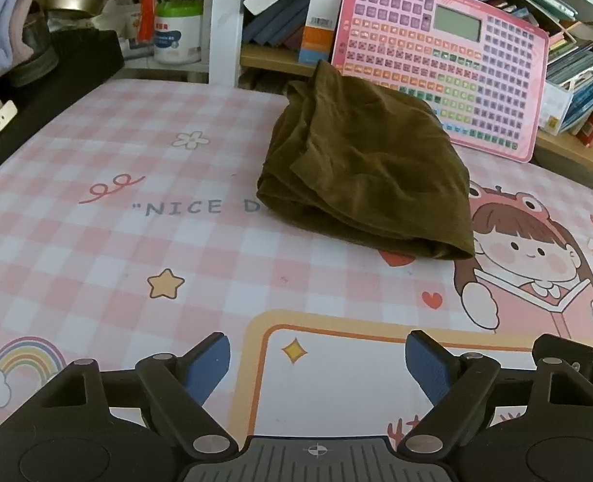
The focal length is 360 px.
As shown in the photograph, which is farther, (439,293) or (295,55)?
(295,55)

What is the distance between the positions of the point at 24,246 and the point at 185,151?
18.3 centimetres

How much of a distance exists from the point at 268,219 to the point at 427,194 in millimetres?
127

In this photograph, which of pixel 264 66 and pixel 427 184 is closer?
pixel 427 184

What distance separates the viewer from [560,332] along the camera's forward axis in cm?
24.3

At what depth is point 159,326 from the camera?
211 millimetres

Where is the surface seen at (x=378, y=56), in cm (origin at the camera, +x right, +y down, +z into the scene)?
(9.9, -23.3, 40.7)

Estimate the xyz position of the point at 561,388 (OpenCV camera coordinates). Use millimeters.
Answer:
(68, 38, 70)

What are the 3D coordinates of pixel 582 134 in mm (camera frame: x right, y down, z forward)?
(522, -203, 497)

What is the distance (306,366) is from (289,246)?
97mm

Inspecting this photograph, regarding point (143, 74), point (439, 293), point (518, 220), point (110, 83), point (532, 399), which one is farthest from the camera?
point (143, 74)

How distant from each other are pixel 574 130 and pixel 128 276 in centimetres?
71.7

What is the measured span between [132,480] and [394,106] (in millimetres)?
362

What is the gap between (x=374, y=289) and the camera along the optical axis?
255 millimetres

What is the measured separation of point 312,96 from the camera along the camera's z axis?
316mm

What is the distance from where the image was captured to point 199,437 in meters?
0.061

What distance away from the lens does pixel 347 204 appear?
256 millimetres

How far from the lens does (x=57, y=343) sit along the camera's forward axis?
189mm

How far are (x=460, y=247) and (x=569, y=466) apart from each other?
235mm

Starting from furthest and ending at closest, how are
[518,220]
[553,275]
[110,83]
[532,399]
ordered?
[110,83] → [518,220] → [553,275] → [532,399]

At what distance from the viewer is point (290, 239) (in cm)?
27.9

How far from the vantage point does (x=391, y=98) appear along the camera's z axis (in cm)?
36.5

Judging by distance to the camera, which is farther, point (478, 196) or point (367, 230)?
point (478, 196)
